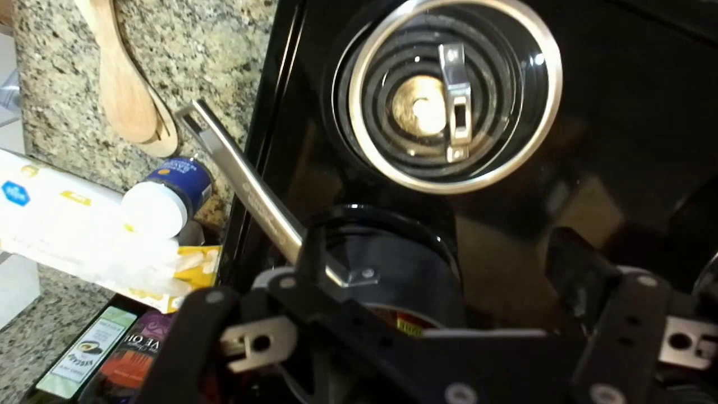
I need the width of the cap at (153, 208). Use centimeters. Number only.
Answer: 6
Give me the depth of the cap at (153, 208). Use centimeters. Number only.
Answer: 43
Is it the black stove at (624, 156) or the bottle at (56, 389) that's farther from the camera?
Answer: bottle
